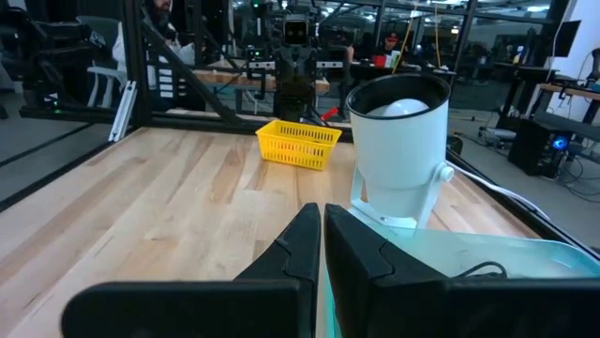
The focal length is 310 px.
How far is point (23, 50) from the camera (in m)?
0.65
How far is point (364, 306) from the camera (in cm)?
6.5
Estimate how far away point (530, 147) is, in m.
3.02
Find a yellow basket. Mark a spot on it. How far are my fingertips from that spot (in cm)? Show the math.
Where the fingertips would meet: at (328, 220), depth ≈ 10.9 cm
Yellow basket: at (296, 144), depth ≈ 56.6 cm
Forward = object depth − fingertip depth = 56.6 − 10.9 = 45.7 cm
Right of the fingertips ≈ -1.4 cm
Down from the fingertips ≈ -6.2 cm
Total distance = √(forward² + right² + down²) = √(45.7² + (-1.4)² + (-6.2)²) = 46.1 cm
